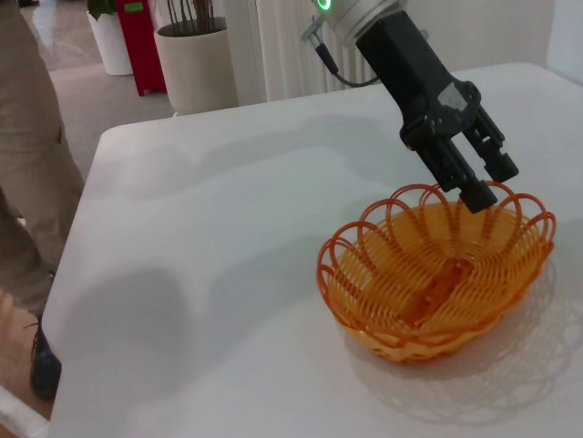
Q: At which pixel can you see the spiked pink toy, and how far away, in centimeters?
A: I'd need a view that shows the spiked pink toy, and this one doesn't.
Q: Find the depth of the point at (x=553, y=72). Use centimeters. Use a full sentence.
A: The point at (x=553, y=72) has a depth from the camera of 74.0 centimeters.
